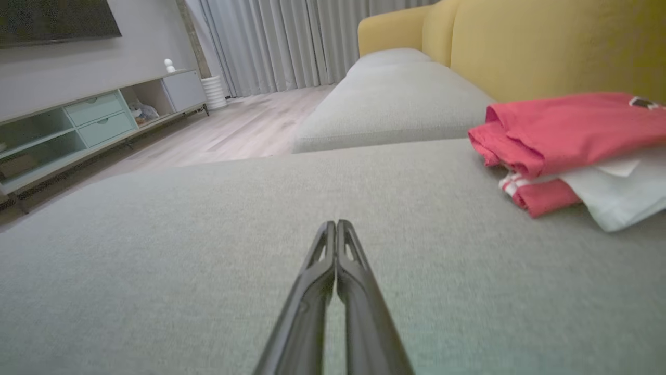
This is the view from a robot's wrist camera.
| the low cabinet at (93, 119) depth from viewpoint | 167.2 cm |
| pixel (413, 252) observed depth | 20.1 cm |
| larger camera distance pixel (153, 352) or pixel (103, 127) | Pixel (103, 127) |
